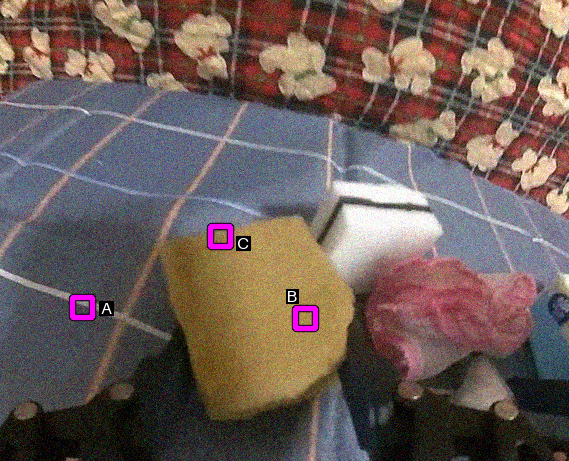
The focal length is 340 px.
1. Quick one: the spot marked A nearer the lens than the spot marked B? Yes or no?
No.
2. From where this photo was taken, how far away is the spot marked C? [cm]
11.8 cm.
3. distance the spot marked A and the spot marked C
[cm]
7.7 cm.
